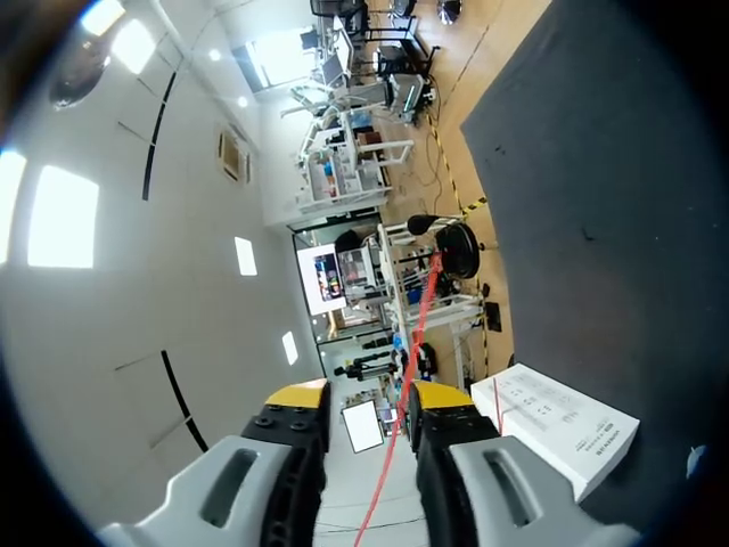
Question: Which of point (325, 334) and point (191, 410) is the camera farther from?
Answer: Point (325, 334).

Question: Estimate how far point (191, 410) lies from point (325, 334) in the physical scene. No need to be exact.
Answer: 15 ft.

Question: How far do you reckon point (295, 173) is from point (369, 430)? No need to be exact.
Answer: 15 ft.

